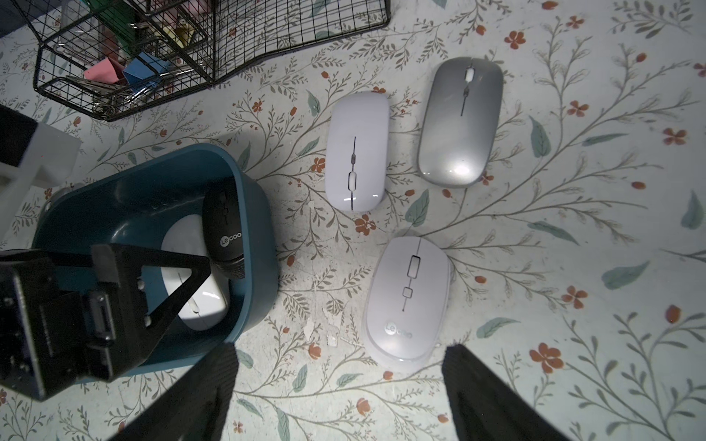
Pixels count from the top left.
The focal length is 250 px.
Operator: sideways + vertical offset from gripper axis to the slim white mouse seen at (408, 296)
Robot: The alignment correction needed for the slim white mouse seen at (408, 296) in gripper coordinates is 4.8cm to the right and 4.7cm down.
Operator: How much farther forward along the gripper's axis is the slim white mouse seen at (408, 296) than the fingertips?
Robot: The approach depth from the fingertips to the slim white mouse seen at (408, 296) is about 8.1cm.
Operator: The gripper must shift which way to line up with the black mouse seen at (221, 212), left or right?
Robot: The lateral correction needed for the black mouse seen at (221, 212) is to the left.
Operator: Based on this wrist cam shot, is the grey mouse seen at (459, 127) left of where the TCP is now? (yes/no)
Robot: No.
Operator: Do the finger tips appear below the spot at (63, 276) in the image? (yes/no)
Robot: Yes.
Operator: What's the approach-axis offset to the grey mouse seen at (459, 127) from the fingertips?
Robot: To be level with the grey mouse seen at (459, 127), the gripper must still advance 15.2cm.
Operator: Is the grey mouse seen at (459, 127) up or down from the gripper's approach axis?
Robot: To aim directly at the grey mouse seen at (459, 127), the end effector must shift, in its own frame, up.
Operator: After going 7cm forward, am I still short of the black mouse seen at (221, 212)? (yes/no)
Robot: Yes.
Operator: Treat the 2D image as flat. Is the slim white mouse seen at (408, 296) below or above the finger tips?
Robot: In the 2D image, the slim white mouse seen at (408, 296) is above the finger tips.
